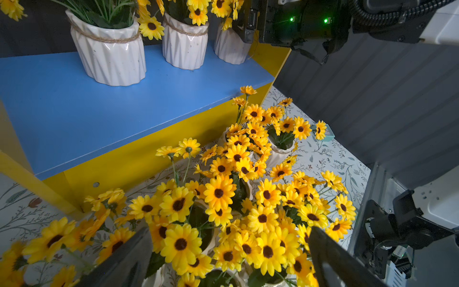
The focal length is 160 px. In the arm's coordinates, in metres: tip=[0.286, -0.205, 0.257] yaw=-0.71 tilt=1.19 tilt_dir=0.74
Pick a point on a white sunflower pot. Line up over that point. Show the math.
White sunflower pot: pixel (113, 62)
Where the gripper would land: (202, 257)
Error right in the image ~ -0.160 m
Error up in the image ~ 0.214 m
Image right, in the arm's axes = (cos(yaw), sin(yaw)) = (cos(-0.71), sin(-0.71)) = (0.758, -0.652)
Image up, in the arm's axes = (-sin(yaw), cos(yaw)) = (0.652, 0.758)
Move = error right * image right + error up * image up = -0.160 * (0.758, -0.652) + 0.214 * (0.652, 0.758) = (0.018, 0.267) m
New position = tip + move = (0.286, -0.205) + (0.018, 0.267) = (0.304, 0.062) m
Distance to move = sqrt(0.018**2 + 0.267**2) = 0.268 m
Lined up already (within 0.02 m)? 0.268 >= 0.02, so no
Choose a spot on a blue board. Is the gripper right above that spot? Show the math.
Blue board: pixel (75, 118)
Where the gripper would land: (202, 257)
Error right in the image ~ -0.183 m
Error up in the image ~ 0.139 m
Image right, in the arm's axes = (cos(yaw), sin(yaw)) = (cos(-0.71), sin(-0.71)) = (0.758, -0.652)
Image up, in the arm's axes = (-sin(yaw), cos(yaw)) = (0.652, 0.758)
Move = error right * image right + error up * image up = -0.183 * (0.758, -0.652) + 0.139 * (0.652, 0.758) = (-0.048, 0.225) m
New position = tip + move = (0.286, -0.205) + (-0.048, 0.225) = (0.238, 0.020) m
Distance to move = sqrt((-0.048)**2 + 0.225**2) = 0.230 m
Lined up (within 0.02 m)? 0.230 >= 0.02, so no
